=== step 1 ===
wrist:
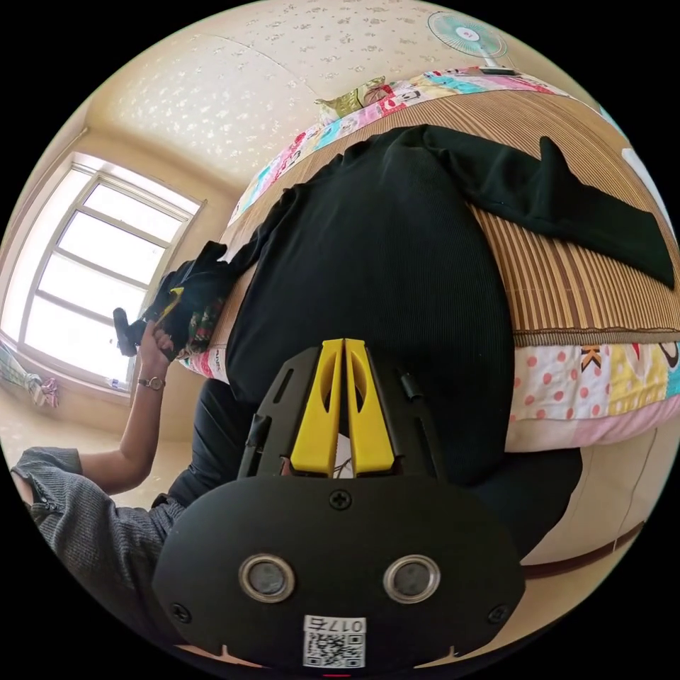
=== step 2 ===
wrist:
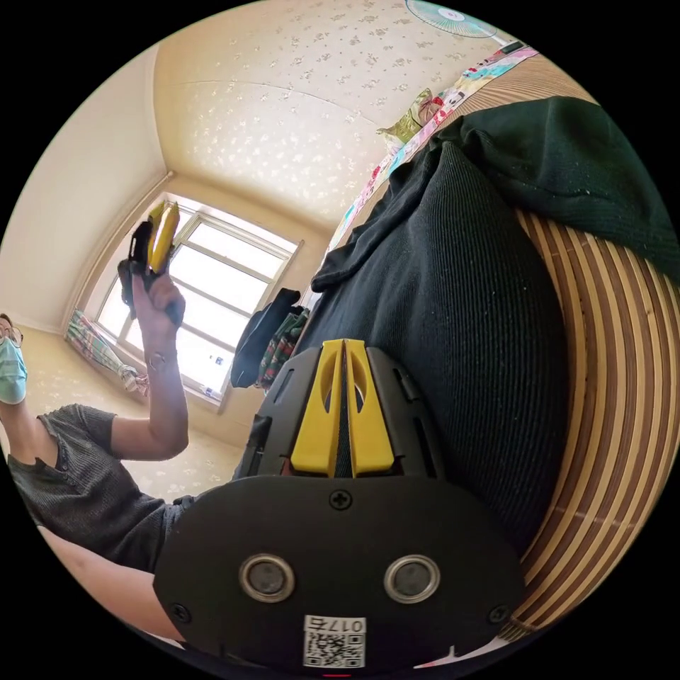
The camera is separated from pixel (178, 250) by 201.2 centimeters.
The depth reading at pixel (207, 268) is 216.3 centimeters.
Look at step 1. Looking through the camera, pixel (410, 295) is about 24.0 centimeters away.
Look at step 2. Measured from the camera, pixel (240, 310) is 225.2 centimeters away.
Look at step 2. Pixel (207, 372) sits 204.0 centimeters from the camera.
